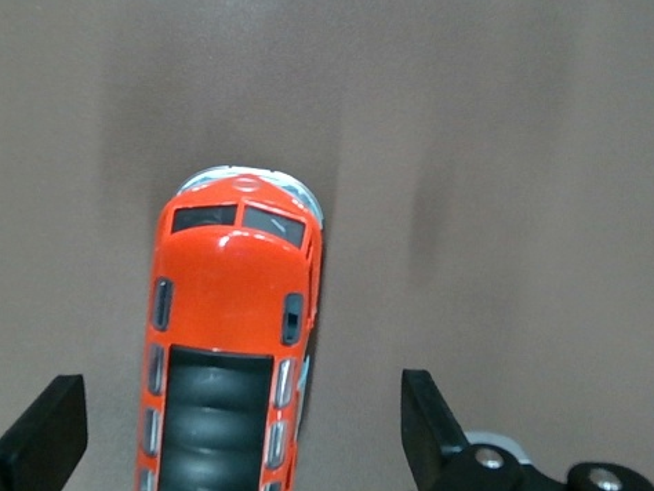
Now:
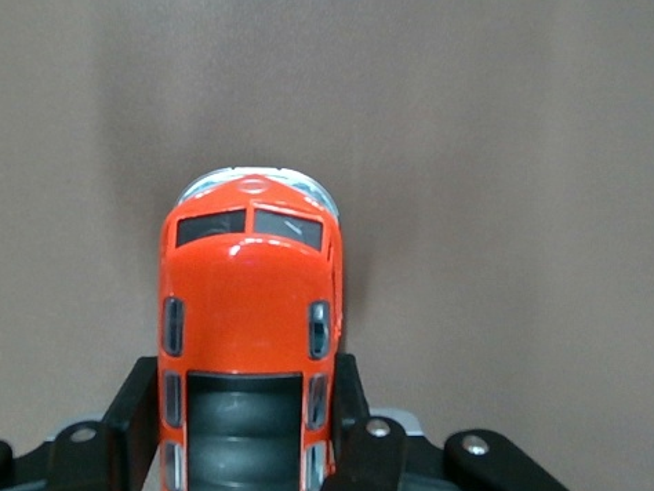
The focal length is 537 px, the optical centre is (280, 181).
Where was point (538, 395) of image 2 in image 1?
[523, 420]
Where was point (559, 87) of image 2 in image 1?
[562, 139]
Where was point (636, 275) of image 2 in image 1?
[621, 316]
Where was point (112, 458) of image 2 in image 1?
on the gripper
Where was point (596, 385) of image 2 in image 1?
[577, 415]
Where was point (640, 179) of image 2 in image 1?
[631, 229]
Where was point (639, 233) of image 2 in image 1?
[626, 278]
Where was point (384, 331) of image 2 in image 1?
[384, 351]
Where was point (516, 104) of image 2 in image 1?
[522, 151]
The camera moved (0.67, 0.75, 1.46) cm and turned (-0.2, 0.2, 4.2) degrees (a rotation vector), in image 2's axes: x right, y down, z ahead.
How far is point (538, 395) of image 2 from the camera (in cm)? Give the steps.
Same point in image 1: (523, 420)
Lens distortion: small
With the camera's turn undone = (523, 420) rotated by (0.2, -0.2, -4.2) degrees = (537, 399)
Parallax in y = 399 - 395 = 4 px, too small to triangulate
Estimated depth ≈ 17.6 cm
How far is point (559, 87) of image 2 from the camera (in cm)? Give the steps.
Same point in image 1: (562, 139)
Lens distortion: small
With the camera's turn undone = (562, 139) rotated by (0.2, -0.2, -4.2) degrees = (556, 117)
Parallax in y = 117 - 87 = 30 px
Pixels from centre = 117 - 181 = -64 px
Depth = (focal length × move down - pixels from centre × move ahead) / parallax = (537 × 0.75 - (-64) × 1.46) / 30 = (402.75 - (-93.44)) / 30 = 496.19 / 30 = 16.5 cm
